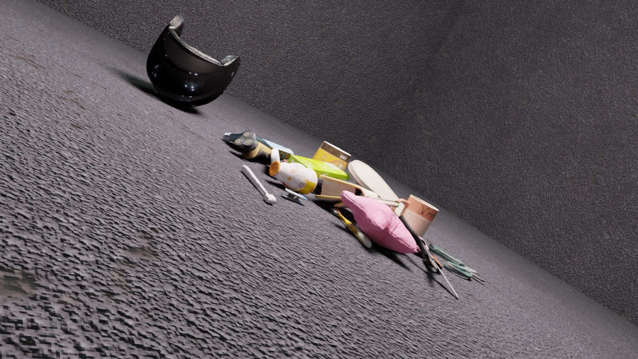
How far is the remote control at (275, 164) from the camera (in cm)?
110.1
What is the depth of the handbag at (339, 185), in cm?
106.0
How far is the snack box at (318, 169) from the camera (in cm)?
120.4
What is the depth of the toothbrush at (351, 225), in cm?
93.4
